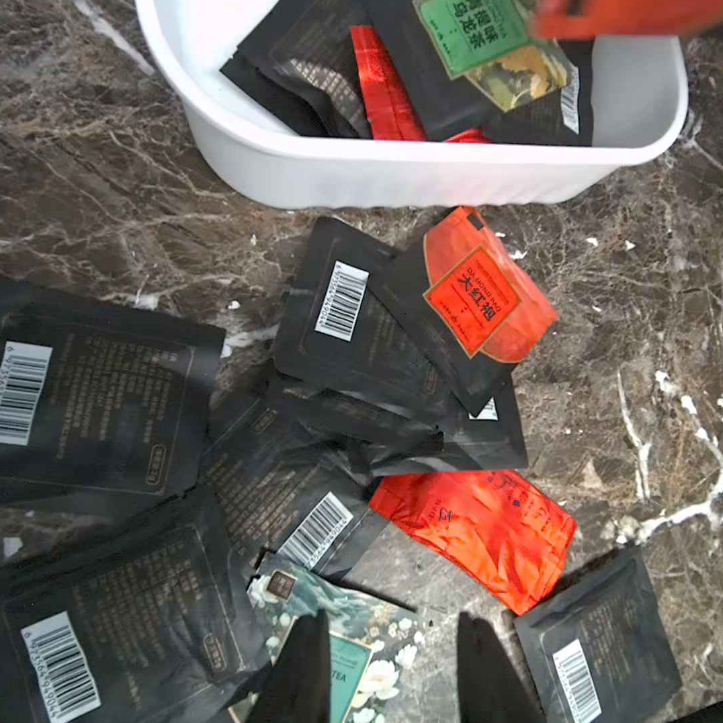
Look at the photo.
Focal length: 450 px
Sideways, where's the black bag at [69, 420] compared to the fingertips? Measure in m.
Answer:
left by 0.13
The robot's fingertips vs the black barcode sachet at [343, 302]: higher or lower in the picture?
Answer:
lower
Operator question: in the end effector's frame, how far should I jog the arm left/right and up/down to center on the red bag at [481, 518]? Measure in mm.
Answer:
right by 36 / down by 60
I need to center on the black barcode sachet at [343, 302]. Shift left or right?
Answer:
left
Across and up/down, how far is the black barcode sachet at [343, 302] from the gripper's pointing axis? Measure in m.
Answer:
left by 0.03 / up by 0.03
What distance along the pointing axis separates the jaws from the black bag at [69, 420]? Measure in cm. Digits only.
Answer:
9
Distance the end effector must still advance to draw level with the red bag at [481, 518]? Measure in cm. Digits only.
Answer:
10
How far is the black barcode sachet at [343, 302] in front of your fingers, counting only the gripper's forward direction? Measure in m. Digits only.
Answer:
0.13
